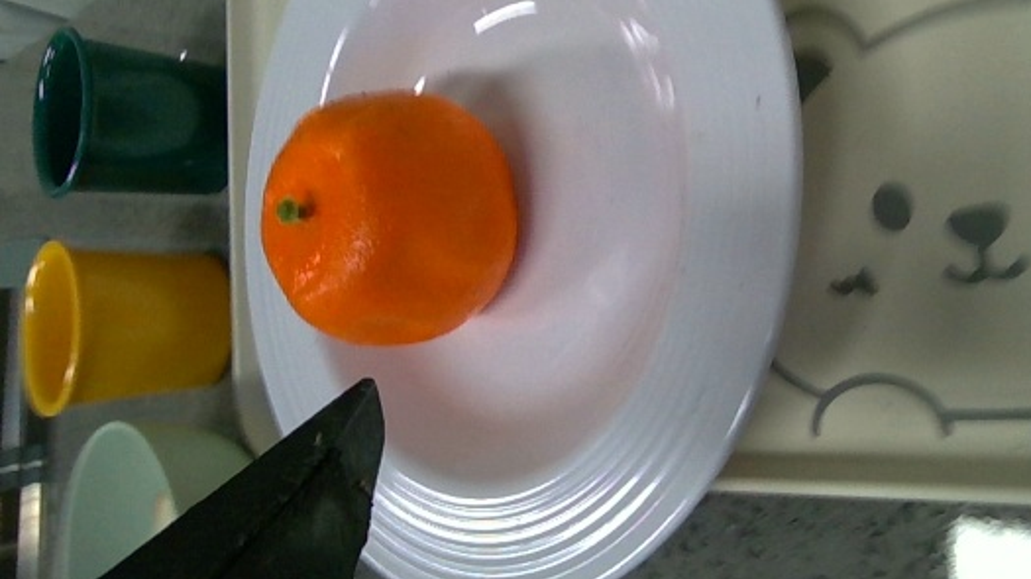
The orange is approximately 7.0 centimetres in width.
